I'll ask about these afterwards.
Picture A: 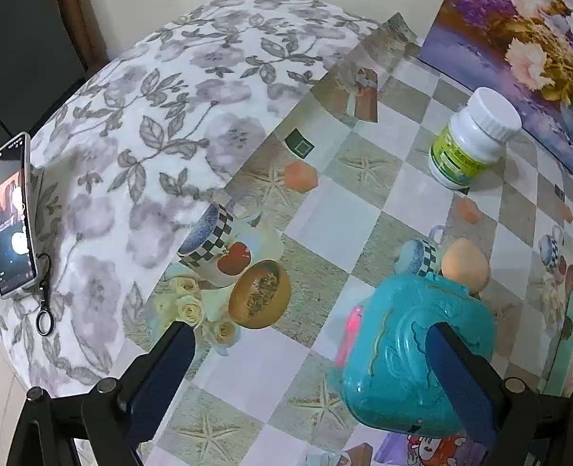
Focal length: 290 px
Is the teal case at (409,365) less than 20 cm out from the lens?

yes

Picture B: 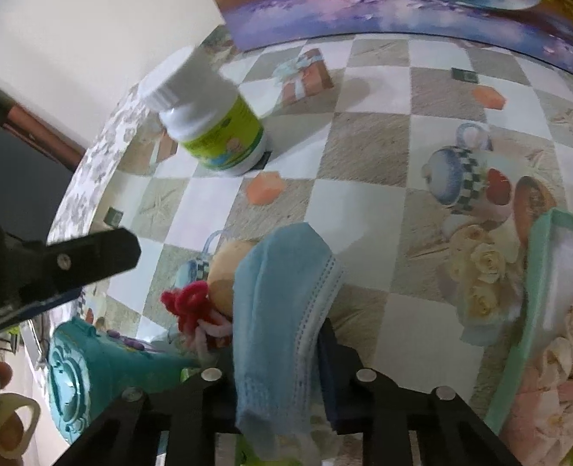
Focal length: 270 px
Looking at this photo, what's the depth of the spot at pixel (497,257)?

It's 11.5 cm away.

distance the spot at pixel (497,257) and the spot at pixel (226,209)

Roughly 19.1 cm.

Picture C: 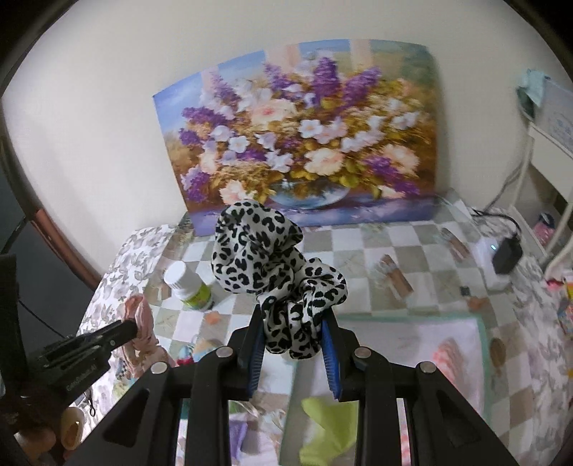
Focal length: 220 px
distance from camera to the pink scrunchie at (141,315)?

The depth is 16.3 cm.

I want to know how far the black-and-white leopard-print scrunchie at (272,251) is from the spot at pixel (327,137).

Roughly 35.5 cm.

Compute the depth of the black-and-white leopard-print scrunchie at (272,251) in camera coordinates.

Estimated at 11.4 cm.

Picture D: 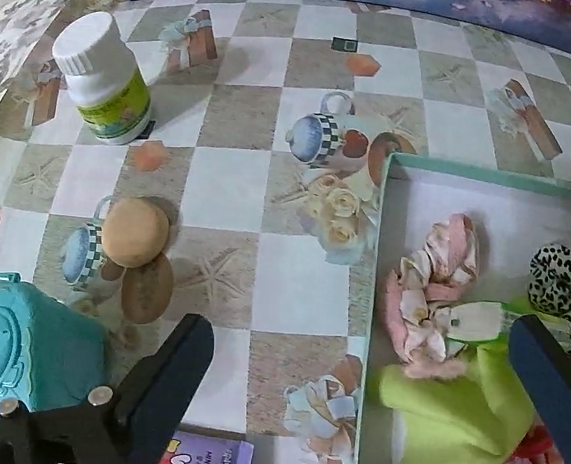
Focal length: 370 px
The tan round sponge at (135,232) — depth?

Approximately 24.2 cm.

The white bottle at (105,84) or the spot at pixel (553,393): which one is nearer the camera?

The spot at pixel (553,393), by the look of it.

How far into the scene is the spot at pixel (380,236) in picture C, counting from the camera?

43.3 cm from the camera.

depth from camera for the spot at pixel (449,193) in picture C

Around 46.3 cm.

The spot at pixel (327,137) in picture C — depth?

The spot at pixel (327,137) in picture C sits about 37.9 cm away.

